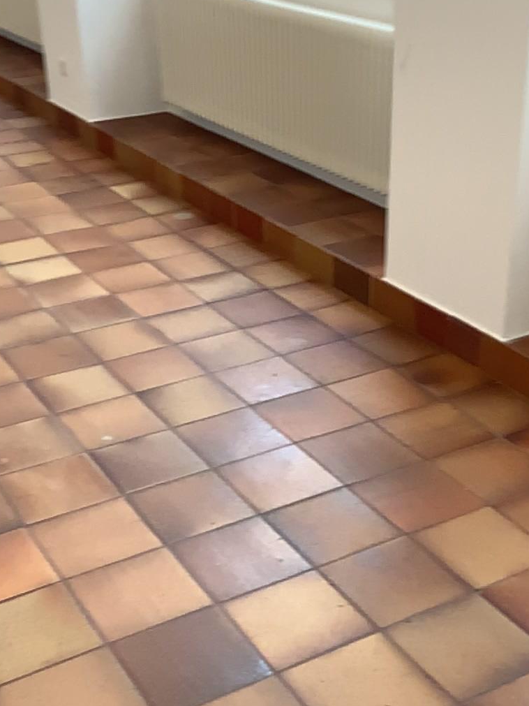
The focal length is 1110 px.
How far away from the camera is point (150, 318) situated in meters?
3.76

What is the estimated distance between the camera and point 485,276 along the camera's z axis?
3.27m

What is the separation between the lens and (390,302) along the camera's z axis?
12.4 ft

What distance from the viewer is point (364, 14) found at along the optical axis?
14.0ft

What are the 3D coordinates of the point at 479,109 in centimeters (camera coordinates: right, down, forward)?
(60, -68, 313)

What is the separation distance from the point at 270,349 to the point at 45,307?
0.87 m

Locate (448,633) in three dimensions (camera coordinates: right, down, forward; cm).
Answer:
(38, 57, 224)

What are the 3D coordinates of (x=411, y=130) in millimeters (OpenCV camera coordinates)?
(430, -649, 3260)

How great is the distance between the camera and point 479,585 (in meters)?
2.38

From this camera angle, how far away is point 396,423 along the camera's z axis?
3.05m

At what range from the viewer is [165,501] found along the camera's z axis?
2.71 metres

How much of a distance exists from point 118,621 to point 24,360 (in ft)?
4.46

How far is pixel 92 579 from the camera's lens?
2.43 meters

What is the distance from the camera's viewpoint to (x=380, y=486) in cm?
275
